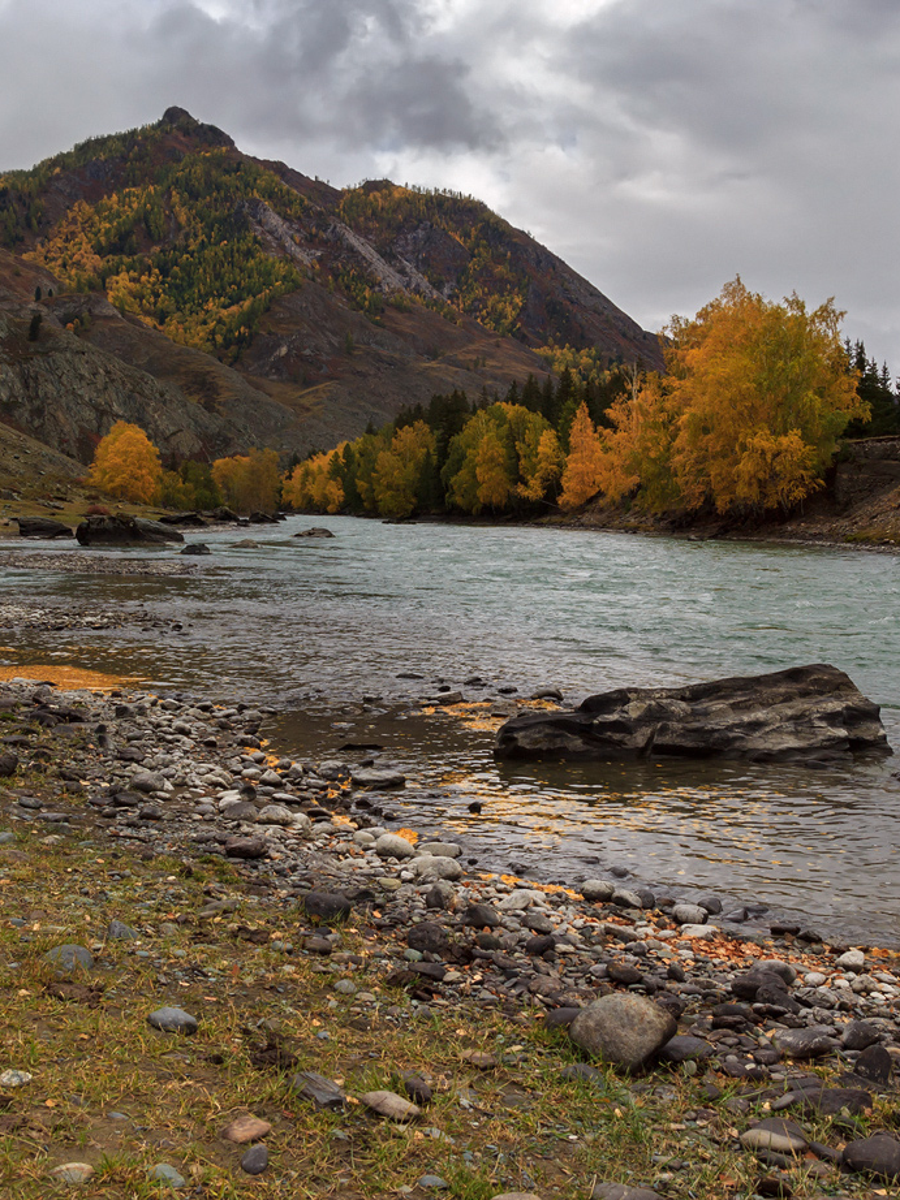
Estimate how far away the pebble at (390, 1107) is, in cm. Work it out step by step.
Edges: (361, 1094), (418, 1115)
Actual size ≈ 35.1 cm
Size in pixels = √((418 - 361)² + (1115 - 1094)²) = 61 px
Focal length ≈ 900 px
Distance = focal length × actual size / size in pixels = 900 × 35.1 / 61 = 517.9 cm
